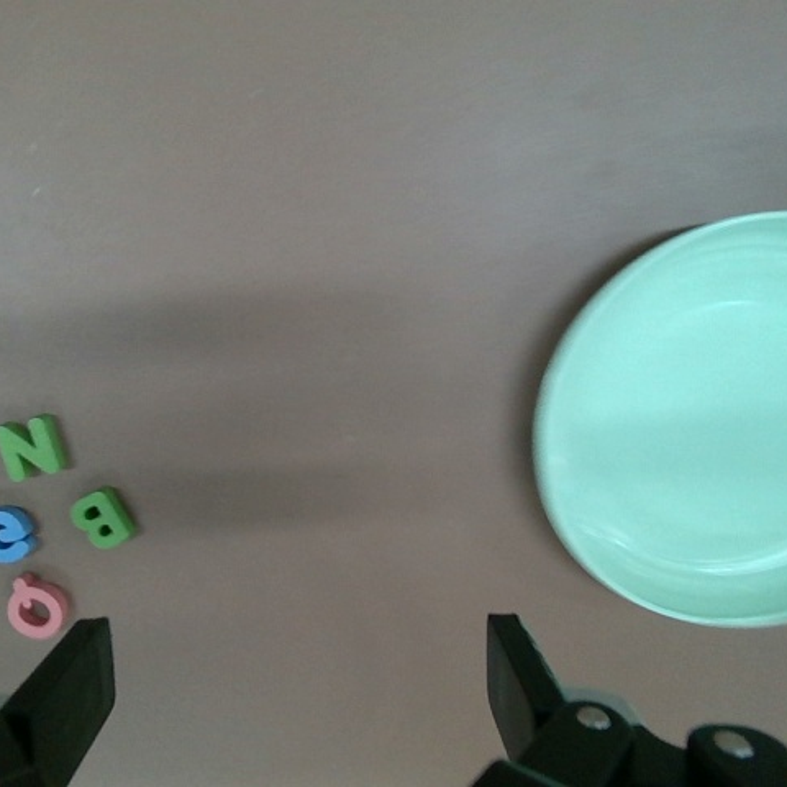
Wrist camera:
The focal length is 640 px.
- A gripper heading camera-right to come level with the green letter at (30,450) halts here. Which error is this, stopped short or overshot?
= overshot
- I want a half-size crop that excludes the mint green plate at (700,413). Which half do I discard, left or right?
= right
